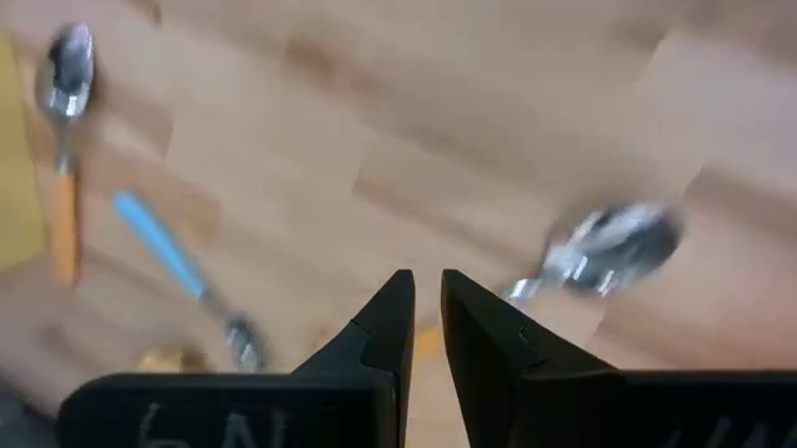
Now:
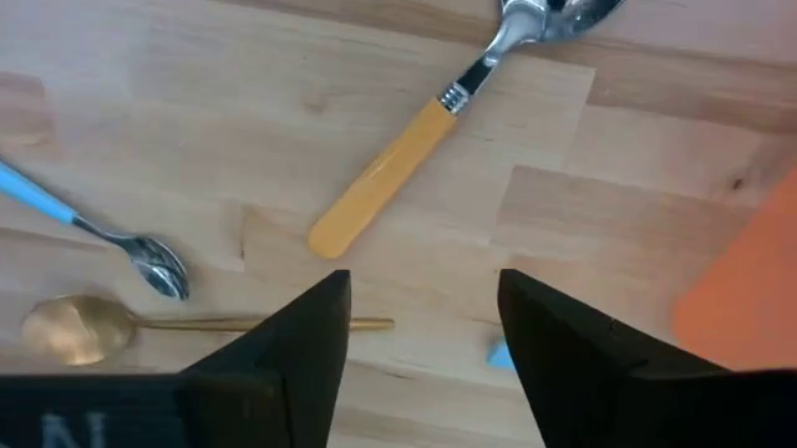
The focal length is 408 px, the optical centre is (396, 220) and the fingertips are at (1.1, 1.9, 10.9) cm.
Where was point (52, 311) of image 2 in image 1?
[166, 352]
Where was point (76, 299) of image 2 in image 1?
[180, 348]
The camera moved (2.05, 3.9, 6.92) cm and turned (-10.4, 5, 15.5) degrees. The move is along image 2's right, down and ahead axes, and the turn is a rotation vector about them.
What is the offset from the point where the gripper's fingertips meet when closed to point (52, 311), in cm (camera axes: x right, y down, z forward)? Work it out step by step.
In image 1: (166, 352)
Lens distortion: small
With the camera's turn undone = (166, 352) rotated by (10.4, -5, -15.5) degrees = (166, 339)
Shift in x = 166 - 52 = 114 px
Pixels from centre = 166 - 396 = -230 px
Depth = (focal length · move right - pixels from centre · move ahead) / shift = (408 · 2.05 - (-230) · 6.92) / 114 = (836.4 - (-1591.6)) / 114 = 2428 / 114 = 21.3 cm
Right of the camera ≈ -18.2 cm
Down from the camera ≈ 4.8 cm
From the fingertips = (right, down, depth) - fingertips = (-18.2, 4.8, 21.3) - (1.1, 1.9, 10.9) = (-19.3, 2.9, 10.4) cm
Would the fingertips close on that exact spot? no
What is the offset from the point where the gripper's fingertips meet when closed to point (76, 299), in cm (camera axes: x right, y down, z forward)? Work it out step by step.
In image 1: (180, 348)
Lens distortion: small
With the camera's turn undone = (180, 348) rotated by (10.4, -5, -15.5) degrees = (178, 332)
Shift in x = 178 - 76 = 102 px
Pixels from centre = 178 - 396 = -218 px
Depth = (focal length · move right - pixels from centre · move ahead) / shift = (408 · 2.05 - (-218) · 6.92) / 102 = (836.4 - (-1508.56)) / 102 = 2344.96 / 102 = 23.0 cm
Right of the camera ≈ -18.3 cm
Down from the camera ≈ 4.5 cm
From the fingertips = (right, down, depth) - fingertips = (-18.3, 4.5, 23.0) - (1.1, 1.9, 10.9) = (-19.4, 2.6, 12.1) cm
Would the fingertips close on that exact spot? no
